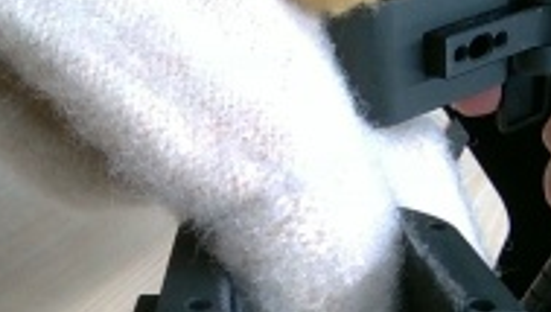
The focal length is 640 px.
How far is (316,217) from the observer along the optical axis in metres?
0.082

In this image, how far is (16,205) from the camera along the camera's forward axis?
0.707 feet

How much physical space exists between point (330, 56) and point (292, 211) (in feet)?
0.142

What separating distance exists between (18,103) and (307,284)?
0.147 ft

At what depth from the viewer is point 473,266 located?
0.080m

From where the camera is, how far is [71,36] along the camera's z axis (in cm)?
7.4

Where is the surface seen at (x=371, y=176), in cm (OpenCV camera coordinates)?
(1.3, 0.3, 9.0)

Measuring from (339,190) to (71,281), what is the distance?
0.159m

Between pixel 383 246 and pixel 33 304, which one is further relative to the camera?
pixel 33 304

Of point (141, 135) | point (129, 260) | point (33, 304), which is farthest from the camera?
point (129, 260)

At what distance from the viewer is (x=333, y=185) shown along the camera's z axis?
0.084 m

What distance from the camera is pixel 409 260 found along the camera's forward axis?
8.8 cm

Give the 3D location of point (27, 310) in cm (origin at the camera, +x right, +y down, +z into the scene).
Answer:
(-8.1, 5.1, 20.0)

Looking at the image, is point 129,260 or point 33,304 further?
point 129,260

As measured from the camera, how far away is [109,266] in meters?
0.230

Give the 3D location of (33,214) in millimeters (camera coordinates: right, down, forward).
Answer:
(-85, 21, 218)

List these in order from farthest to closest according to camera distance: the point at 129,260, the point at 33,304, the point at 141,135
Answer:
the point at 129,260, the point at 33,304, the point at 141,135

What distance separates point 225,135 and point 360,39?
4.7 cm

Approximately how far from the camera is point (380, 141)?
5.07 inches

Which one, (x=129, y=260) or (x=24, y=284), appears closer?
(x=24, y=284)

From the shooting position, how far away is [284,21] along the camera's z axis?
0.087 meters
